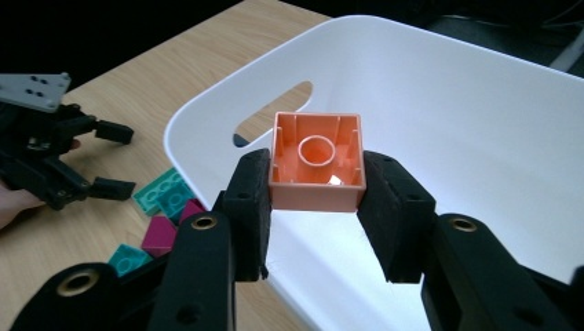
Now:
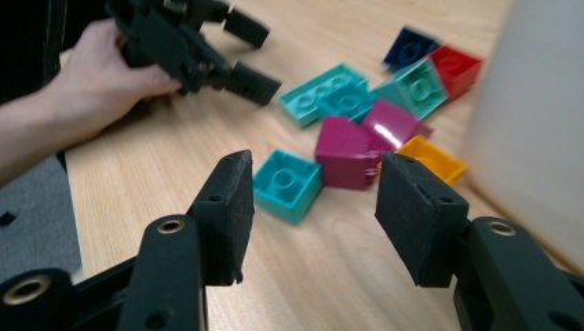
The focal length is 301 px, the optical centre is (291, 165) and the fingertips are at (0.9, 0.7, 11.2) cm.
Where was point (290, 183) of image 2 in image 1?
[128, 268]
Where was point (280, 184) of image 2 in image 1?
[122, 269]
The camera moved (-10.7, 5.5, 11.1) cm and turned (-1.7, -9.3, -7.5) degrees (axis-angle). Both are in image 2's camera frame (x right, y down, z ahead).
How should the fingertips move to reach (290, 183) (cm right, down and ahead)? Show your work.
Match in image 1: (128, 268)
Lens distortion: small
With the camera's turn undone = (128, 268) rotated by (1.7, 9.3, 7.5) degrees = (177, 234)
Parallax in x = 177 − 290 = -113 px
Pixels from centre = 177 − 291 = -114 px
Depth = (focal length × move right − pixels from centre × move ahead) / parallax = (301 × (-10.7) − (-114) × 11.1) / (-113) = (-3220.7 − (-1265.4)) / (-113) = -1955.3 / (-113) = 17.3 cm
Right of the camera = (x − centre x) × depth / focal length = (290 − 291) × 17.3 / 301 = -0.1 cm
Down from the camera = (y − centre y) × depth / focal length = (183 − 165) × 17.3 / 301 = 1.0 cm
From the fingertips = (right, down, depth) − fingertips = (-0.1, 1.0, 17.3) − (0.9, 0.7, 11.2) = (-1.0, 0.3, 6.1) cm
Would closing now pinch that exact spot? no
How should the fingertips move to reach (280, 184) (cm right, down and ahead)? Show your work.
Match in image 1: (122, 269)
Lens distortion: small
With the camera's turn undone = (122, 269) rotated by (1.7, 9.3, 7.5) degrees = (172, 234)
Parallax in x = 172 − 280 = -108 px
Pixels from centre = 172 − 291 = -119 px
Depth = (focal length × move right − pixels from centre × move ahead) / parallax = (301 × (-10.7) − (-119) × 11.1) / (-108) = (-3220.7 − (-1320.9)) / (-108) = -1899.8 / (-108) = 17.6 cm
Right of the camera = (x − centre x) × depth / focal length = (280 − 291) × 17.6 / 301 = -0.6 cm
Down from the camera = (y − centre y) × depth / focal length = (184 − 165) × 17.6 / 301 = 1.1 cm
From the fingertips = (right, down, depth) − fingertips = (-0.6, 1.1, 17.6) − (0.9, 0.7, 11.2) = (-1.5, 0.4, 6.4) cm
Would closing now pinch that exact spot? no
